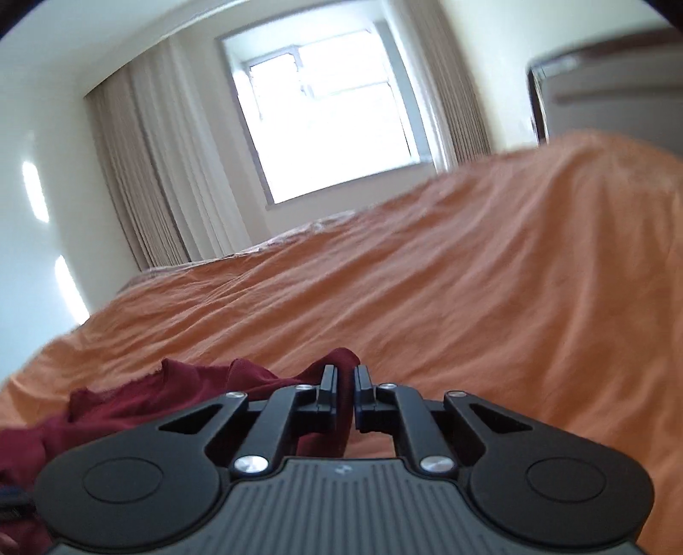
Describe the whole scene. A robot gripper with black fingers is in front of a bed with an orange cover, and a dark red piece of cloth is at the lower left. Behind the bed are pale walls and a bright window with curtains. Part of a headboard shows at the upper right.
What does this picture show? It shows a bedroom seen from behind a black gripper, with dark red fabric on or beside an orange-covered bed and daylight coming through a window.
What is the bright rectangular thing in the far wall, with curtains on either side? It is a window.
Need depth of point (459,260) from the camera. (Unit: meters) 0.32
